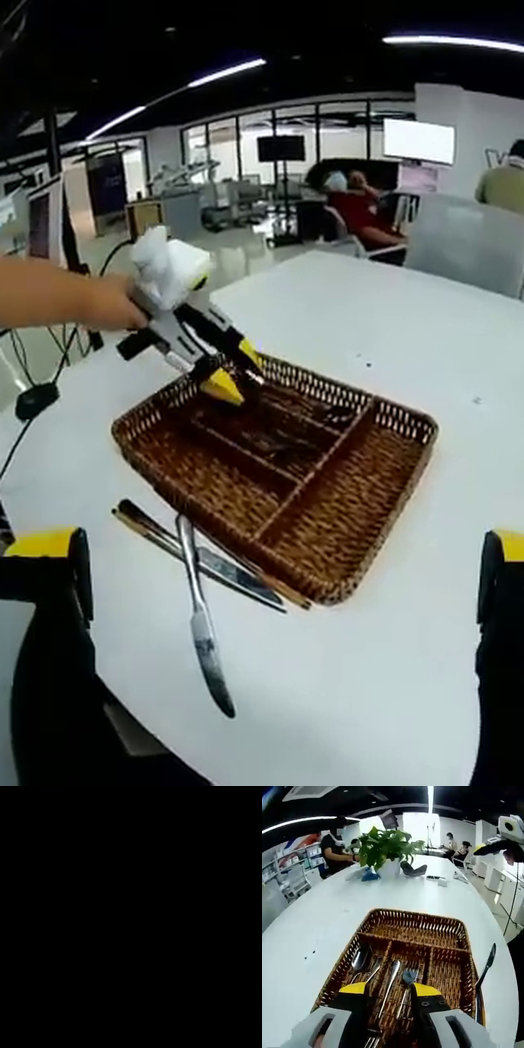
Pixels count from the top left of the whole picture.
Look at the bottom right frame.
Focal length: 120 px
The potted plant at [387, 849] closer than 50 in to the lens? Yes
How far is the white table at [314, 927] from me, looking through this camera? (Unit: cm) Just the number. 35.4
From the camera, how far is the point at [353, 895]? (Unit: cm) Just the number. 52.5
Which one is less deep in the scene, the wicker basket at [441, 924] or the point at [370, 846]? wicker basket at [441, 924]
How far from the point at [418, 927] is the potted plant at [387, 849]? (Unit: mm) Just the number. 420
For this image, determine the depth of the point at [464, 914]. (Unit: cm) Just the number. 36.7
